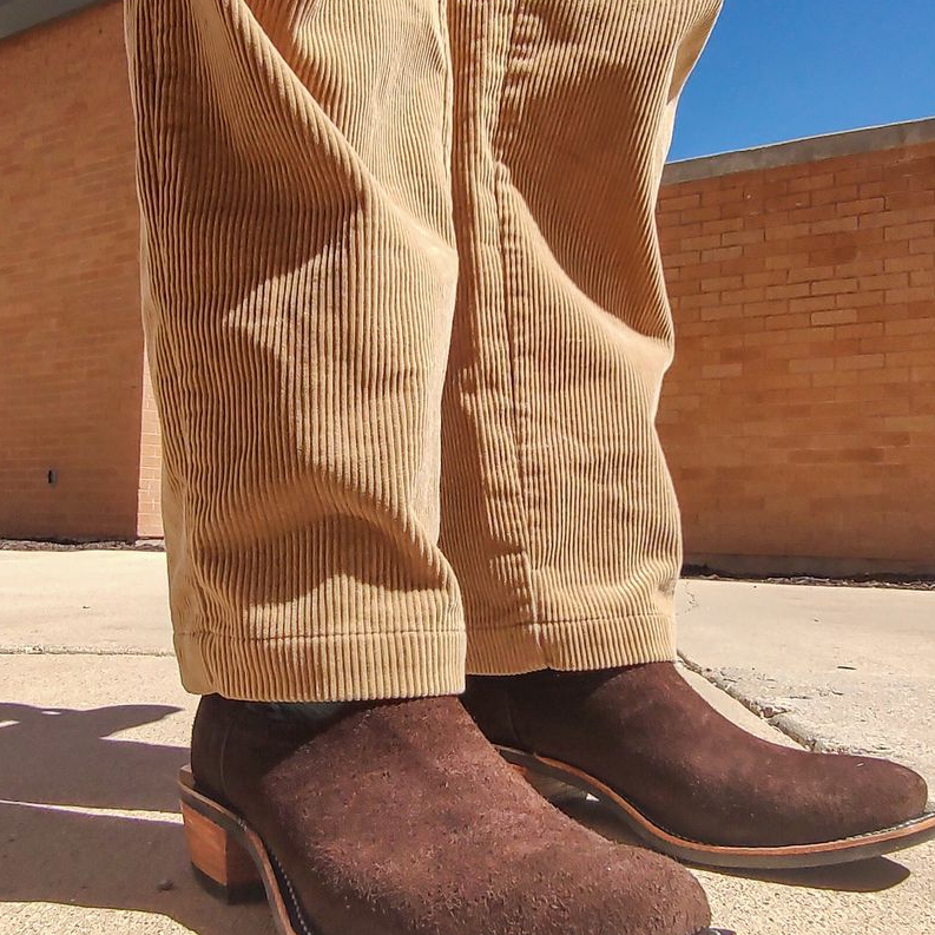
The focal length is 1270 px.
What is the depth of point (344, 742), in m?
0.652
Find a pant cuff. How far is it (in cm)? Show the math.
Pixel: (324, 667)
Opposite edges: (182, 667), (461, 664)
Apparent size = √((461 − 182)² + (667 − 664)²) = 279 px
Actual size ≈ 14.1 cm
Depth = focal length × actual size ÷ apparent size = 1270 × 14.1 ÷ 279 = 64.2 cm
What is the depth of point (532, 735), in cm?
83.2
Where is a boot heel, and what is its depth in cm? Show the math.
Pixel: (219, 858)
Opposite edges: (179, 803), (251, 899)
Apparent size = √((251 − 179)² + (899 − 803)²) = 120 px
Actual size ≈ 6.6 cm
Depth = focal length × actual size ÷ apparent size = 1270 × 6.6 ÷ 120 = 69.8 cm
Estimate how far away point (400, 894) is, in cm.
59.4
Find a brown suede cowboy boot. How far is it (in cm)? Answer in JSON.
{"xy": [432, 867], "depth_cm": 60.3}
